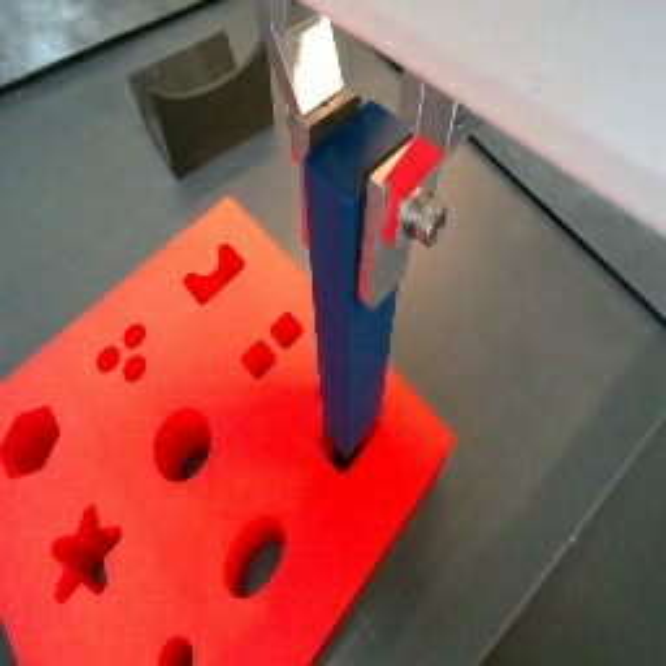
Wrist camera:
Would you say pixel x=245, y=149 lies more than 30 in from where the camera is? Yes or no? no
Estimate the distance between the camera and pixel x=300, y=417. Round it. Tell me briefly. Roughly 10 in from the viewpoint.
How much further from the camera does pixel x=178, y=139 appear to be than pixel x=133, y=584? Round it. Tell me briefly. 7 in more distance.
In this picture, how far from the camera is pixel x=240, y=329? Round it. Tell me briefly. Close to 11 in.
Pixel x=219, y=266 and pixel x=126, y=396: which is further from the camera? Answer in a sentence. The farther one is pixel x=219, y=266.
